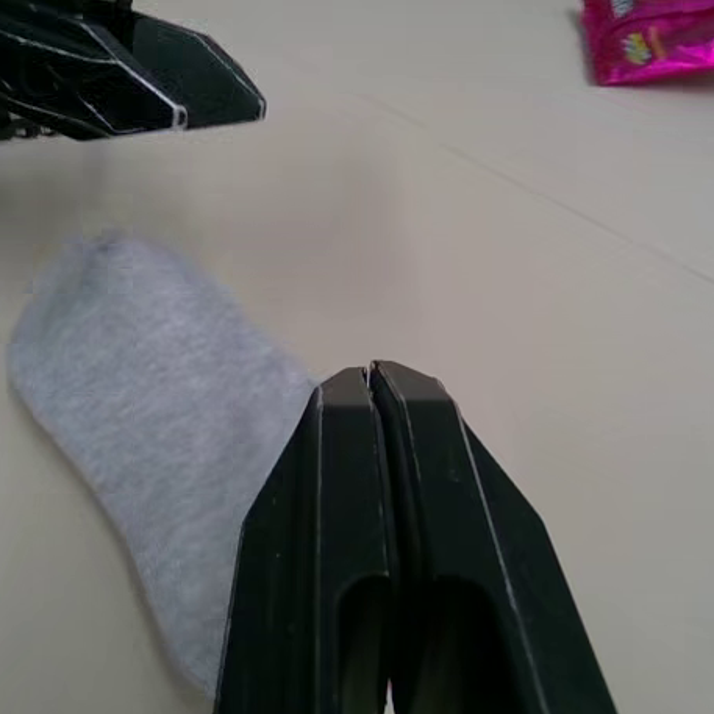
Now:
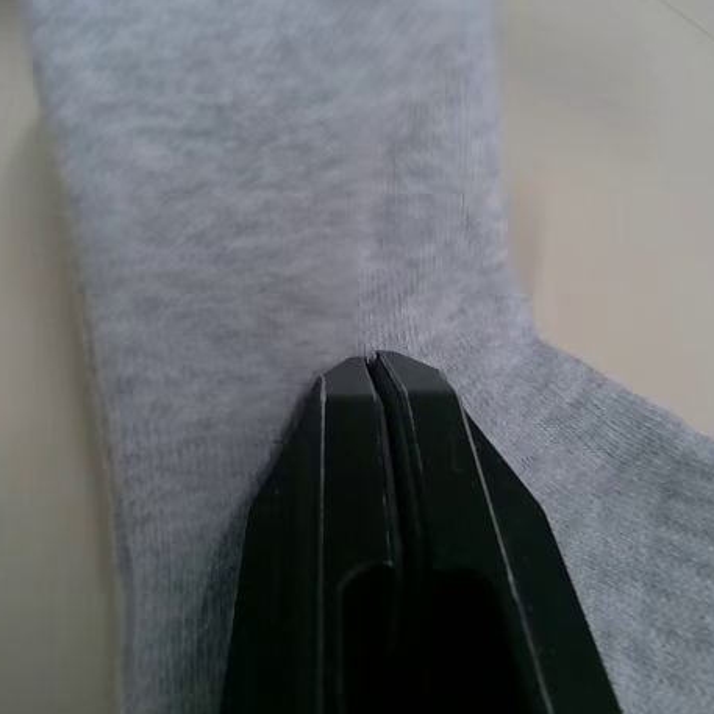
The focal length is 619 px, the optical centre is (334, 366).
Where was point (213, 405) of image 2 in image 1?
[156, 479]
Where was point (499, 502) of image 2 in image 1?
on the gripper
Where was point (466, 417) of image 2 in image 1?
on the gripper
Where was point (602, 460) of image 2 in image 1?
hidden
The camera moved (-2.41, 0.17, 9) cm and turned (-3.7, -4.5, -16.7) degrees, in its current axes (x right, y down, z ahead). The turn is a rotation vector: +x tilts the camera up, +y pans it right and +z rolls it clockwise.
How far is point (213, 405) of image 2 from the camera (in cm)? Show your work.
In image 1: (156, 479)
Lens distortion: small
Corrected for the turn = (156, 479) rotated by (3.7, 4.5, 16.7) degrees = (190, 390)
Parallax in x = 190 - 213 = -23 px
Pixels from centre = 190 - 334 = -144 px
Depth = (focal length · move right - pixels from centre · move ahead) / parallax = (619 · (-2.41) - (-144) · 9) / (-23) = (-1491.79 - (-1296)) / (-23) = -195.79 / (-23) = 8.5 cm
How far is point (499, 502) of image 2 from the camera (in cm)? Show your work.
In image 1: it moves with the camera, so can't triangulate
Depth by eye ≈ 6.3 cm
